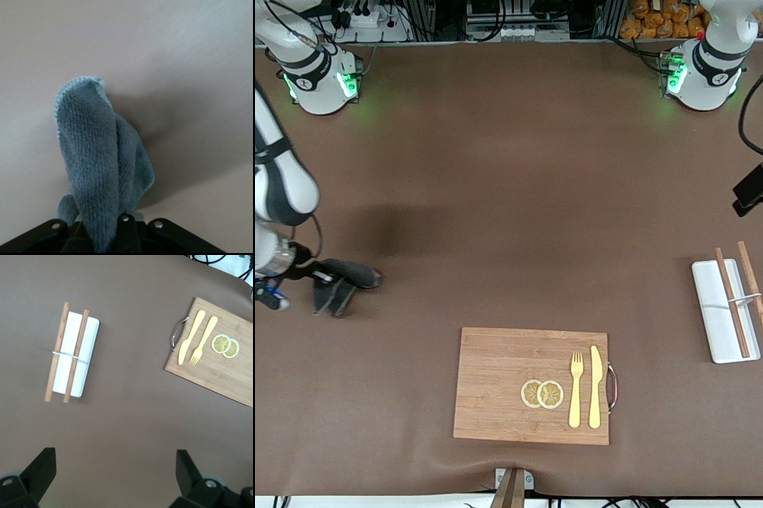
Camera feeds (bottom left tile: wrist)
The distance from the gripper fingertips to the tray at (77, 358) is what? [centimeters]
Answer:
~39.5cm.
